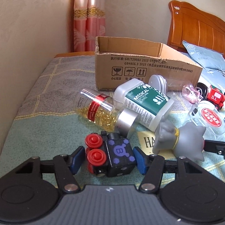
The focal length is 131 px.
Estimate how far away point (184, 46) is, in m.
1.071
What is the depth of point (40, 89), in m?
0.261
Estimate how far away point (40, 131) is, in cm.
18.2
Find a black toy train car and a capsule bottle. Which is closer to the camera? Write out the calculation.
Black toy train car: at (111, 155), depth ≈ 12.5 cm
Capsule bottle: at (100, 110), depth ≈ 16.6 cm
Depths: 12.5 < 16.6
Closer to the camera: black toy train car
